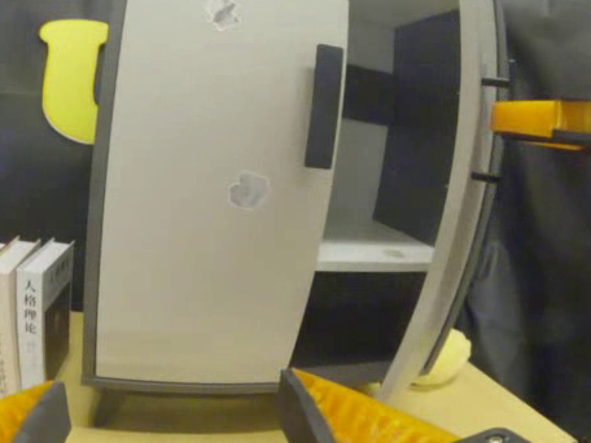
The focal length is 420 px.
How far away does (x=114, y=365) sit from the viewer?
48.9 cm

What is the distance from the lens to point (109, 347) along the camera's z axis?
478 millimetres

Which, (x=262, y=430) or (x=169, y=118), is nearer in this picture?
(x=169, y=118)

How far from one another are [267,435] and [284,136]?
547mm

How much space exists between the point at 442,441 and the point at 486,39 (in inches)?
16.09

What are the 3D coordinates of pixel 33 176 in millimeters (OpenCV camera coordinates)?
(-592, -110, 802)

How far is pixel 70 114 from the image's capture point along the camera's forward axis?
2.637 feet

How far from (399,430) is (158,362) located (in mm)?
469

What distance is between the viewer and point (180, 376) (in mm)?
527

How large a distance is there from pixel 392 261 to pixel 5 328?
558 mm

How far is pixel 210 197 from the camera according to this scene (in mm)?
457

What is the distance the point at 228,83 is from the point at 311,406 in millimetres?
390

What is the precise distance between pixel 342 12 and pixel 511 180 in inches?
35.27

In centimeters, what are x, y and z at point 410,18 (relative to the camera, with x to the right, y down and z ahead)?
(24.7, -41.6, 68.7)

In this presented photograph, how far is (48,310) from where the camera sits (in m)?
0.53

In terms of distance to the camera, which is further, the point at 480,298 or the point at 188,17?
the point at 480,298

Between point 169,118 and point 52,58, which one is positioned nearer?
point 169,118

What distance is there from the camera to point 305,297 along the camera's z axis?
543mm

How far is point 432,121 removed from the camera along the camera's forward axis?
2.268 ft

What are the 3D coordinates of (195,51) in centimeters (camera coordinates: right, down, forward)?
(-10.0, -20.9, 40.4)

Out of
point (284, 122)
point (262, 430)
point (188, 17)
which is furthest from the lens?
point (262, 430)

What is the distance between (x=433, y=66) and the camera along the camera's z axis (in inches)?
26.37

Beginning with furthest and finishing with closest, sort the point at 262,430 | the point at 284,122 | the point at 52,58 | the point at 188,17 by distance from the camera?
the point at 52,58, the point at 262,430, the point at 284,122, the point at 188,17
